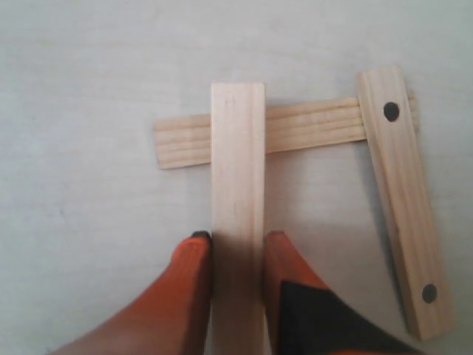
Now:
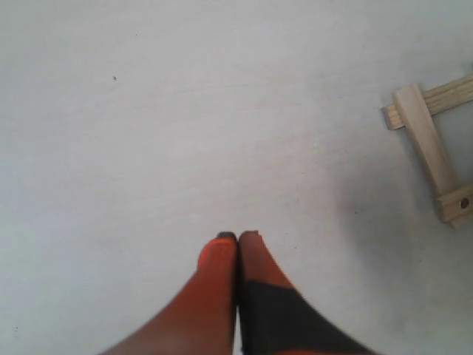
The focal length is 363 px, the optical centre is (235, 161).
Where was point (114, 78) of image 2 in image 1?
out of view
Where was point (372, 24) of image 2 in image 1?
out of view
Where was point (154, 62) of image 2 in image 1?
out of view
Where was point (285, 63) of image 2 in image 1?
out of view
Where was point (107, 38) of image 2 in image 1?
out of view
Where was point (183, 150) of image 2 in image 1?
out of view
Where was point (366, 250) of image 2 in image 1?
out of view
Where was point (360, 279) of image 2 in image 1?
out of view
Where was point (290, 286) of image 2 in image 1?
on the gripper
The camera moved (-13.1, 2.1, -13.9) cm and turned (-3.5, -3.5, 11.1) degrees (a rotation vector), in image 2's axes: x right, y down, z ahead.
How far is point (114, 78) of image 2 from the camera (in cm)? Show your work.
In image 1: out of view, so can't triangulate
Depth by eye ≈ 24.3 cm
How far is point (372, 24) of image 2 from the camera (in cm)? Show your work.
In image 1: out of view, so can't triangulate
Depth by eye ≈ 27.8 cm
